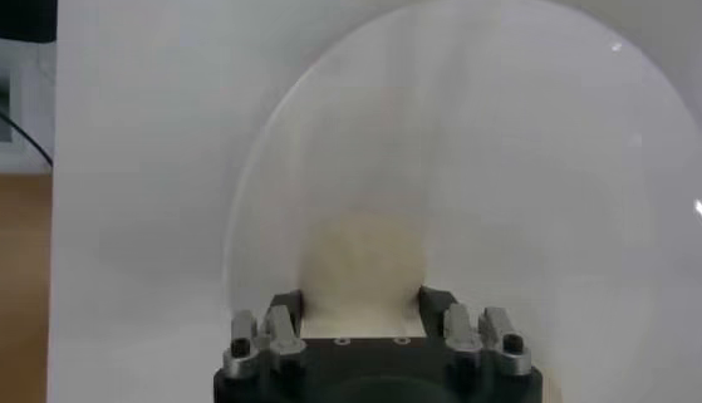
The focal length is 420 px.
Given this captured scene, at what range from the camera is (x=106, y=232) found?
229 millimetres

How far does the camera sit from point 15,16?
2.088ft

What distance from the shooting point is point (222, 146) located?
0.24 meters

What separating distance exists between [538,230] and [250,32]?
0.708ft

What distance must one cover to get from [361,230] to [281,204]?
0.178 ft

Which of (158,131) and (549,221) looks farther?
(549,221)

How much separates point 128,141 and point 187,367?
13.4 centimetres

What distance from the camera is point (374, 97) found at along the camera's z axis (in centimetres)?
23.5

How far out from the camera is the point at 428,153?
0.25 meters

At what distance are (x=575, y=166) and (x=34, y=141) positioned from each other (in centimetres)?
81.6

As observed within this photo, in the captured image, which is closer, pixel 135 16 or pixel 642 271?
pixel 135 16

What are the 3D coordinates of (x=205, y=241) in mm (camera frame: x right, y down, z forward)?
(-85, 23, 238)

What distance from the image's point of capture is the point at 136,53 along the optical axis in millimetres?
231

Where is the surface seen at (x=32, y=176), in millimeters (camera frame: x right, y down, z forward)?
(-707, -56, 895)

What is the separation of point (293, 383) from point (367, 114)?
150 millimetres

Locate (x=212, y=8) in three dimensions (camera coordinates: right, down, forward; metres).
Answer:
(-0.080, -0.112, 0.238)

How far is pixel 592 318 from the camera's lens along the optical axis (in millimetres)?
272

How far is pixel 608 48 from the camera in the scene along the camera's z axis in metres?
0.25

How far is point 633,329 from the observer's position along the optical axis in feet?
0.89

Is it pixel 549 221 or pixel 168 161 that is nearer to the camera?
pixel 168 161

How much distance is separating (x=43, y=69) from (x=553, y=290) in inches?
31.86
